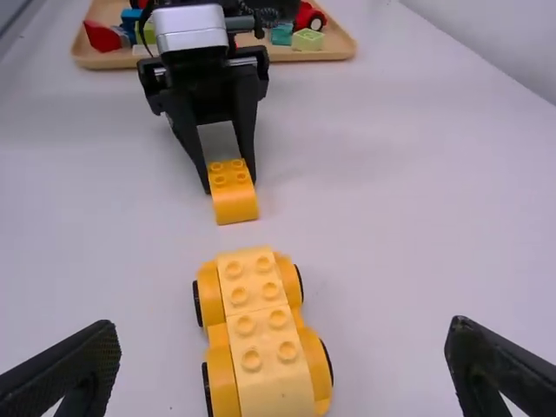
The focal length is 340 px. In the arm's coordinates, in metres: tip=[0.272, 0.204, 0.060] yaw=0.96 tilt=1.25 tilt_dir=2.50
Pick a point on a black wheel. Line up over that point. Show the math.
Black wheel: pixel (195, 286)
Going straight down, the gripper lands at: (270, 408)
Offset right in the image ≈ -0.043 m
Offset up in the image ≈ 0.065 m
Image right, in the arm's axes = (cos(yaw), sin(yaw)) = (cos(0.96), sin(0.96)) = (0.574, 0.819)
Image up, in the arm's axes = (-sin(yaw), cos(yaw)) = (-0.819, 0.574)
Move = offset right · image right + offset up · image up = -0.043 · (0.574, 0.819) + 0.065 · (-0.819, 0.574) = (-0.078, 0.002) m
Target = tip + move = (0.272, 0.204) + (-0.078, 0.002) = (0.194, 0.206) m
Distance to move = √((-0.078)² + 0.002²) = 0.078 m
Already lined up (within 0.02 m)? 0.078 ≥ 0.02, so no
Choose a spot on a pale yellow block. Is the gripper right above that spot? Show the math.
Pale yellow block: pixel (271, 368)
Going straight down, the gripper lands at: (270, 408)
Offset right in the image ≈ 0.000 m
Offset up in the image ≈ 0.014 m
Image right, in the arm's axes = (cos(yaw), sin(yaw)) = (cos(0.96), sin(0.96)) = (0.574, 0.819)
Image up, in the arm's axes = (-sin(yaw), cos(yaw)) = (-0.819, 0.574)
Move = offset right · image right + offset up · image up = 0.000 · (0.574, 0.819) + 0.014 · (-0.819, 0.574) = (-0.011, 0.008) m
Target = tip + move = (0.272, 0.204) + (-0.011, 0.008) = (0.261, 0.212) m
Distance to move = √((-0.011)² + 0.008²) = 0.014 m
Lined up (within 0.02 m)? 0.014 < 0.02, so yes
